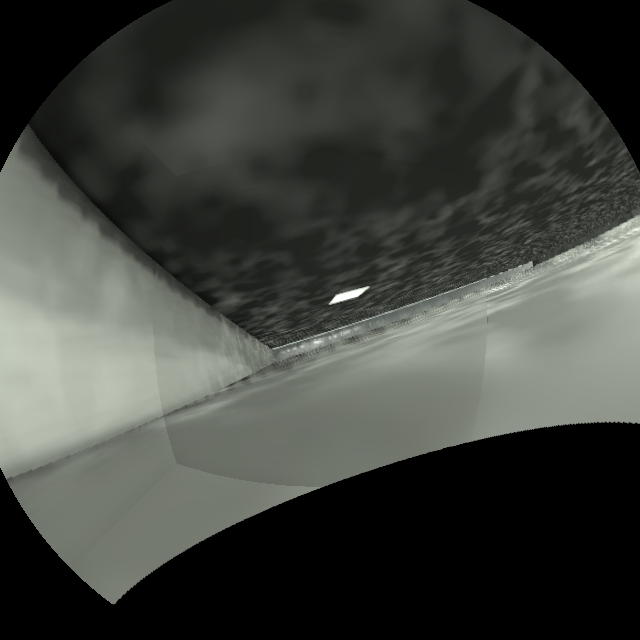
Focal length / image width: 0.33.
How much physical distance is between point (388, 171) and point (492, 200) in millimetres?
174

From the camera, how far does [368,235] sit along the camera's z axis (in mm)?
198

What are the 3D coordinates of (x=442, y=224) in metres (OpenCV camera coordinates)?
(0.150, -0.117, 0.211)

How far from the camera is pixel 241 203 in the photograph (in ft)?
0.336

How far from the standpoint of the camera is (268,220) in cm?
12.8

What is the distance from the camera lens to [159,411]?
0.079 metres

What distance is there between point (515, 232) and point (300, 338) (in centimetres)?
126.0

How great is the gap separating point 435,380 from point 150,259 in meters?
0.162

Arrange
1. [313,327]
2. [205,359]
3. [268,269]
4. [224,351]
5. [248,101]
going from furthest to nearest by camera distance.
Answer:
[313,327] > [224,351] > [268,269] > [205,359] > [248,101]

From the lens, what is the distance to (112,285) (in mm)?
64

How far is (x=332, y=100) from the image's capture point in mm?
53

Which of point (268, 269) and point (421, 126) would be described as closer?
point (421, 126)

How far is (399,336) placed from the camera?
143 millimetres

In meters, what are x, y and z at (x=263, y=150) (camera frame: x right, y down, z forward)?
(-0.025, -0.076, 0.072)

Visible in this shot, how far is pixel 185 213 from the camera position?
0.294 feet

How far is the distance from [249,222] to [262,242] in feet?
0.099

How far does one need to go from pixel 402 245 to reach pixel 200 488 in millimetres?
291

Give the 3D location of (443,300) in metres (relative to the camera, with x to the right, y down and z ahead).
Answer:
(1.321, -0.209, 2.002)

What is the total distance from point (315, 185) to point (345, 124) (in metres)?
0.044

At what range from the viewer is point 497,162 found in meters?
0.095

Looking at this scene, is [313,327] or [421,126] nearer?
[421,126]

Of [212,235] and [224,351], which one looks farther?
[224,351]

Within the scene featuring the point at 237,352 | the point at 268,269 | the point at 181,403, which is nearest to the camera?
the point at 181,403
